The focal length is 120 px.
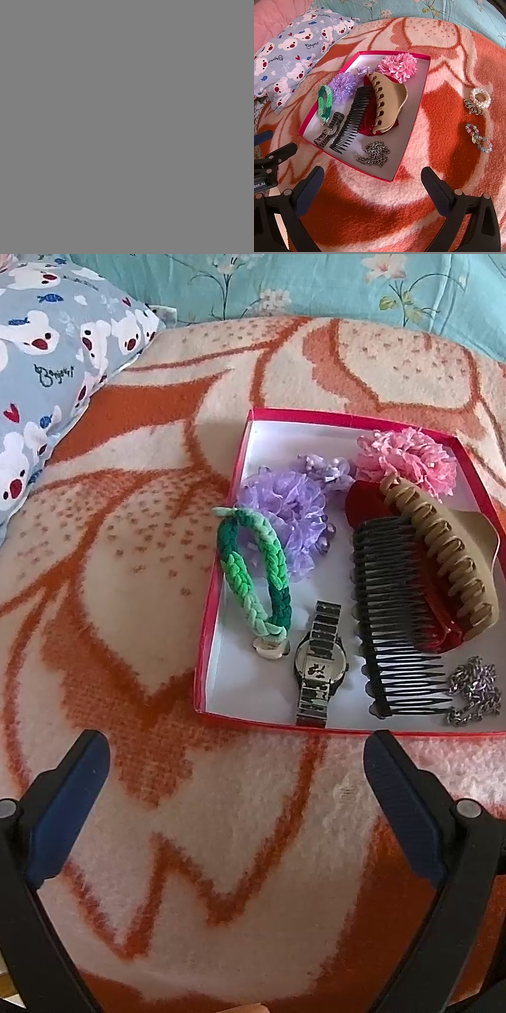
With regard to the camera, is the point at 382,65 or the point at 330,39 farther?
the point at 330,39

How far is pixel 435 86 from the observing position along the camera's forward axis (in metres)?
0.231

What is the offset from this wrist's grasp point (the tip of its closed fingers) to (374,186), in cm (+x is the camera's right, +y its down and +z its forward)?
(0.0, 4.7, 3.5)

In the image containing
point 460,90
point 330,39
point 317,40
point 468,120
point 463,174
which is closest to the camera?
point 463,174

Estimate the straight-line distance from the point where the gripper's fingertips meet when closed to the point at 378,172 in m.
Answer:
0.051

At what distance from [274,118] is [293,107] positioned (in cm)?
11.7

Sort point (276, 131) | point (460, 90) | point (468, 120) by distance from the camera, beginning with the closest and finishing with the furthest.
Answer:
point (468, 120)
point (460, 90)
point (276, 131)

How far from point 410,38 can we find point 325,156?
0.425 meters

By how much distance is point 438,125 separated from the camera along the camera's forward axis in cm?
19.6

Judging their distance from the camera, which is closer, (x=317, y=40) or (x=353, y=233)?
(x=353, y=233)

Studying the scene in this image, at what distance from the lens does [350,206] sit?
0.148 meters

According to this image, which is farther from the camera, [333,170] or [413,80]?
[413,80]

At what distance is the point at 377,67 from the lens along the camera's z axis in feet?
0.809

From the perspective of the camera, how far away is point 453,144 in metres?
0.181

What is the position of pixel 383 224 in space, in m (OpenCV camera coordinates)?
(0.008, 0.136, 0.125)

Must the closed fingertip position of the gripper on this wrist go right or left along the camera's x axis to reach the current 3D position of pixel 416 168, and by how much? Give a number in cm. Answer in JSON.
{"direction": "right", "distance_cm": 6.4}

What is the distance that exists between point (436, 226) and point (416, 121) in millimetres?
179

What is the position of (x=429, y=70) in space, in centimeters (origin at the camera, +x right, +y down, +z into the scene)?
(12.2, -13.6, 25.4)

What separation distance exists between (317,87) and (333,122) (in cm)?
17.5

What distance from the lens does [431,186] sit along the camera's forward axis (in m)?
0.085

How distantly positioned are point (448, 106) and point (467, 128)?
59 mm

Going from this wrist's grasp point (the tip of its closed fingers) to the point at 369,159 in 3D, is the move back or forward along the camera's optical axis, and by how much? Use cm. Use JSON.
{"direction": "forward", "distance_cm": 5.6}

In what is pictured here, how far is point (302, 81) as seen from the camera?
37.0cm

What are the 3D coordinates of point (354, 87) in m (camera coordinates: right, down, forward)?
(-0.054, -0.086, 0.250)

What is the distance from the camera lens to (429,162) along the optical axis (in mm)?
171

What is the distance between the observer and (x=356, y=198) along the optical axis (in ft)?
0.511

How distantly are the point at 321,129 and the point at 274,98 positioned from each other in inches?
11.84
